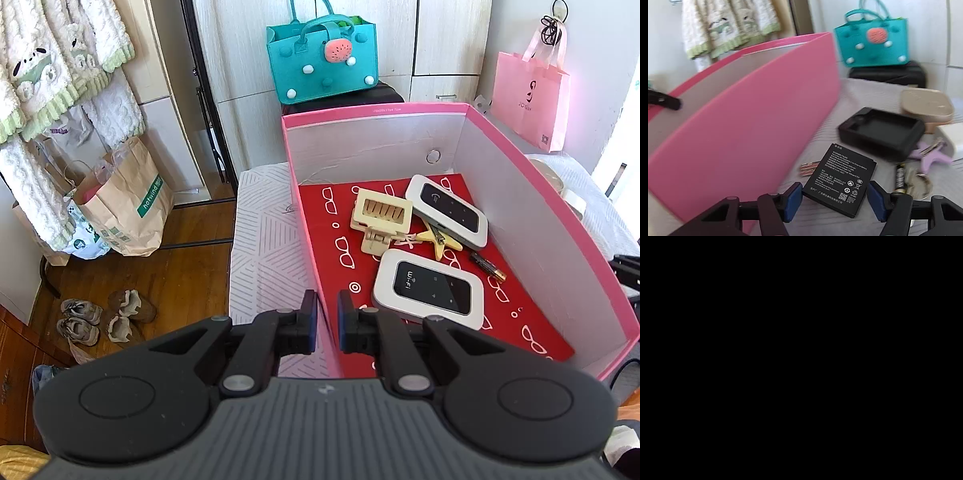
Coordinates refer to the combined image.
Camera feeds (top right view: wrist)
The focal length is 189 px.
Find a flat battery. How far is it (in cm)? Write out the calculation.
Position in the image: (840, 180)
Opposite edges: (827, 207), (853, 151)
Apparent span = sqrt((853 - 827)**2 + (207 - 151)**2) = 62 px
Actual span ~ 5.0 cm
Distance from the camera = focal length * actual span / apparent span = 189 * 5.0 / 62 = 15.2 cm
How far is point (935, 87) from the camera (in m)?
0.894
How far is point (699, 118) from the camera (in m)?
0.099
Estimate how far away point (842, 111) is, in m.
0.275
